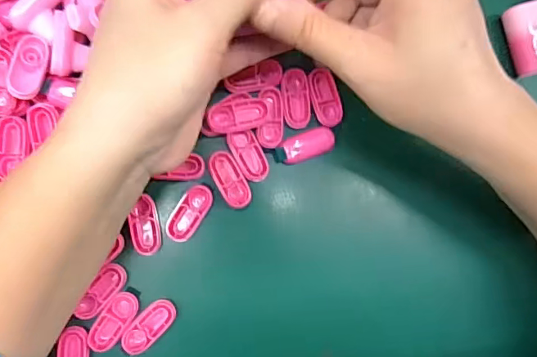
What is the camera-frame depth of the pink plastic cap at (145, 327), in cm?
25.6
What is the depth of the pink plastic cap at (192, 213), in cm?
26.3
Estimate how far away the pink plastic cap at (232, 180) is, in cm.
26.5
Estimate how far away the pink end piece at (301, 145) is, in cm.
27.0
